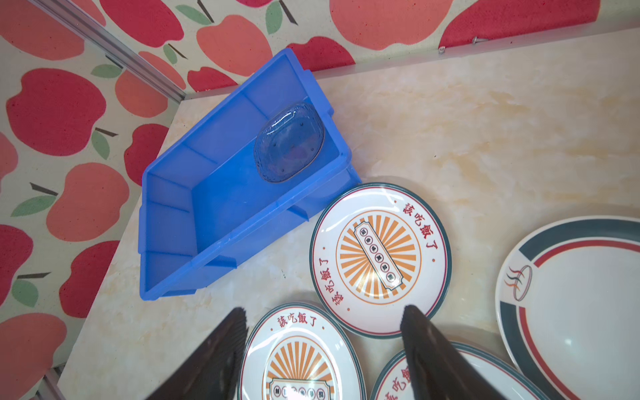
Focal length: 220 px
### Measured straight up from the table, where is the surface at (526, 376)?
about 0.019 m

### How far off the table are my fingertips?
about 0.215 m

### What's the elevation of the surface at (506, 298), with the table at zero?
about 0.016 m

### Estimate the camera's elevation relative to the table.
about 0.312 m

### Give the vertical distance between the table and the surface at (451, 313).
about 0.000 m

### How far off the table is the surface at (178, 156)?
about 0.079 m

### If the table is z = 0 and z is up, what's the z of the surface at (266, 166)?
about 0.018 m

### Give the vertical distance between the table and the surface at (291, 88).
about 0.043 m

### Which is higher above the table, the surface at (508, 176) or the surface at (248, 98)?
the surface at (248, 98)

